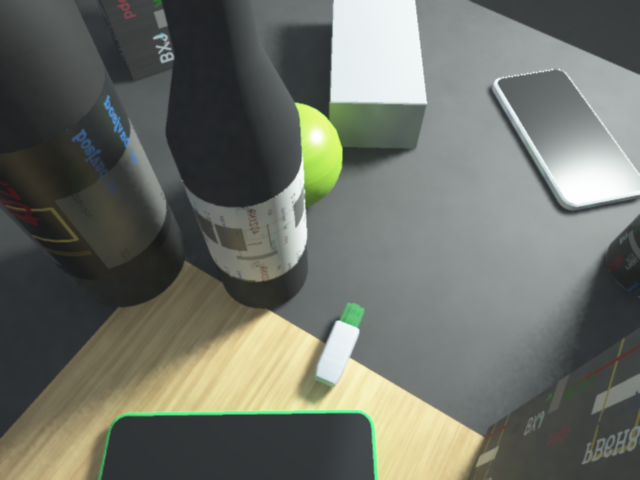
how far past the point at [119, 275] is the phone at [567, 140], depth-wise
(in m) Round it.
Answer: 0.10
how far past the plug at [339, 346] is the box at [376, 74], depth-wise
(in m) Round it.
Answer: 0.08
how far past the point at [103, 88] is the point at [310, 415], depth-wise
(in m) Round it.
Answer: 0.06
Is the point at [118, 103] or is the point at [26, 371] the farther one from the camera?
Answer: point at [26, 371]
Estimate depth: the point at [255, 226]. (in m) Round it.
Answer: 0.24
